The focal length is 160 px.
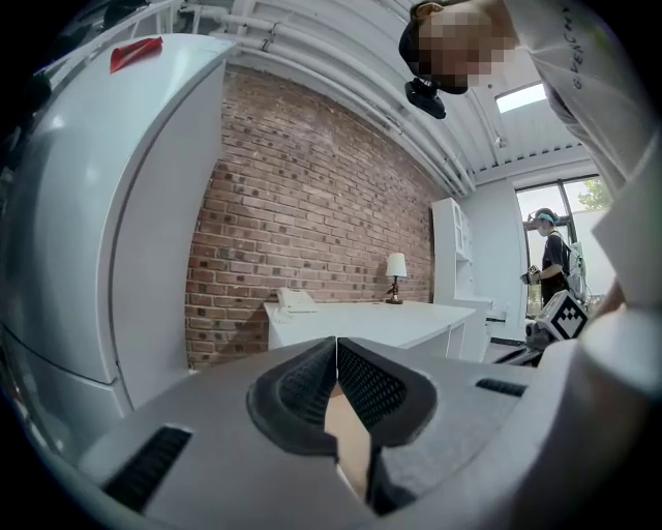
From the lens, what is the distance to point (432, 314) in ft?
2.487

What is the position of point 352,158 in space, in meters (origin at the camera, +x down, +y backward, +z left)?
(-0.841, -1.129, -0.149)

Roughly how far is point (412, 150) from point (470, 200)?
62.13 inches

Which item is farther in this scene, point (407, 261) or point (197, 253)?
point (407, 261)

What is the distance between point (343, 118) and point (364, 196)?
0.802 metres

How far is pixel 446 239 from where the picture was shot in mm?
1530

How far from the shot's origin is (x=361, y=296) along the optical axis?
1.097 metres

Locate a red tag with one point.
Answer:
(138, 52)

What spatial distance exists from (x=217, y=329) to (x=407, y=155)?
2.445 meters

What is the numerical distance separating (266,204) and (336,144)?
2.542 ft

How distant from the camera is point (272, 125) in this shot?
0.791 meters

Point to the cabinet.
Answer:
(113, 206)

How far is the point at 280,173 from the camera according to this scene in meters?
0.825

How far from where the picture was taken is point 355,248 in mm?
1088

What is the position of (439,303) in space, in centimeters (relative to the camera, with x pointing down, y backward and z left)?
(46.1, -151.1, -116.6)

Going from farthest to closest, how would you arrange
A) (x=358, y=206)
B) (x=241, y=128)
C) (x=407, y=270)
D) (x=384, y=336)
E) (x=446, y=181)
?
1. (x=446, y=181)
2. (x=407, y=270)
3. (x=358, y=206)
4. (x=241, y=128)
5. (x=384, y=336)

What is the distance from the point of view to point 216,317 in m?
0.629

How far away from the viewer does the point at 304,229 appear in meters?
0.897

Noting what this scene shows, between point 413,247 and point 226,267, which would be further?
point 413,247
